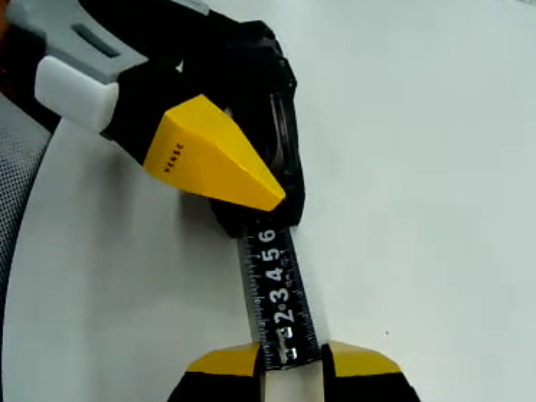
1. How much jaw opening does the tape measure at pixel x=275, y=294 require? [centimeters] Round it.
2
